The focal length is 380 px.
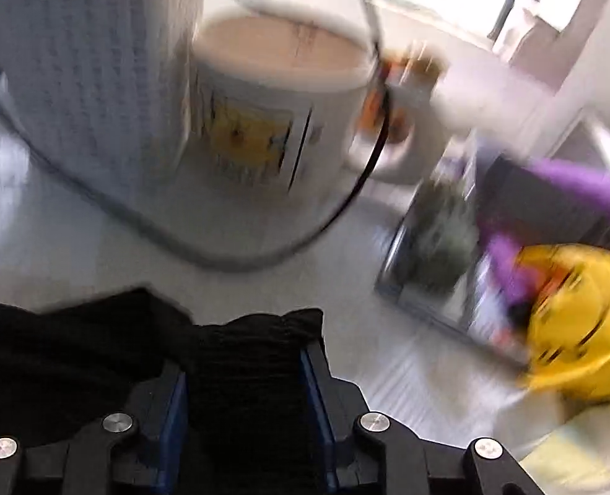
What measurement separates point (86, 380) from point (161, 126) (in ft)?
0.425

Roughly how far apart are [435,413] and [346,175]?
14.3 centimetres

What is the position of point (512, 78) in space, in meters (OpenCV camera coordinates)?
(1.035, -0.802, 1.531)

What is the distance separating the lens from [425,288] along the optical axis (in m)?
0.195

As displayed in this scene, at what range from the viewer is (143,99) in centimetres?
16.5

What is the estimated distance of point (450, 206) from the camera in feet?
0.631

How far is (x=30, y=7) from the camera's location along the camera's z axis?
0.366 ft

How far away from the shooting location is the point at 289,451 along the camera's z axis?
11.3 centimetres

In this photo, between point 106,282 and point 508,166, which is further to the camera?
point 508,166

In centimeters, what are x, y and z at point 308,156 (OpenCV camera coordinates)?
(0.3, -4.7, 19.3)

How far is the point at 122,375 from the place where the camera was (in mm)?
128

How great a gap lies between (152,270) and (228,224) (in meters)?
0.048

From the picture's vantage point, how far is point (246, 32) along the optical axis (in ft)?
0.660

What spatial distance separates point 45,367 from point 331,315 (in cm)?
13.2

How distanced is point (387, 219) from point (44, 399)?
0.202m

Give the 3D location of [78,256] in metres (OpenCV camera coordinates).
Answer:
(-0.116, 0.004, 0.173)

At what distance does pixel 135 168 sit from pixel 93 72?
61mm

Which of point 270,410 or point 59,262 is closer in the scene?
point 270,410

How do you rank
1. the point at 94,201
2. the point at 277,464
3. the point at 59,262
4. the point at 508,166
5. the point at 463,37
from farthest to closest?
the point at 463,37
the point at 508,166
the point at 94,201
the point at 59,262
the point at 277,464

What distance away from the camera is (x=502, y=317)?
0.638 feet

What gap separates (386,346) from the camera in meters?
0.183

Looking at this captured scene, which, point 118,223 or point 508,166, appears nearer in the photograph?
point 118,223

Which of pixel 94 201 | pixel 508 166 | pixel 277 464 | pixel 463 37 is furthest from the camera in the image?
pixel 463 37
